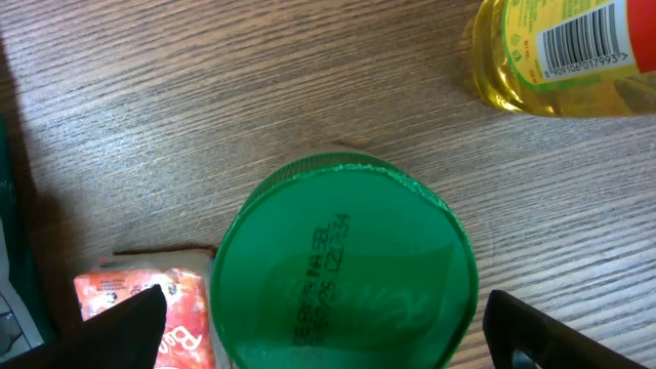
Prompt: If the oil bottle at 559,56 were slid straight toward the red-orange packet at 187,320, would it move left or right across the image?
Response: left

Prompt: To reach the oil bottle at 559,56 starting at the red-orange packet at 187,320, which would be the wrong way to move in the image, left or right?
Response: left

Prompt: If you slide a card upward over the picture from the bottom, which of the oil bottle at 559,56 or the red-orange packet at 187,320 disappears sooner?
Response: the red-orange packet

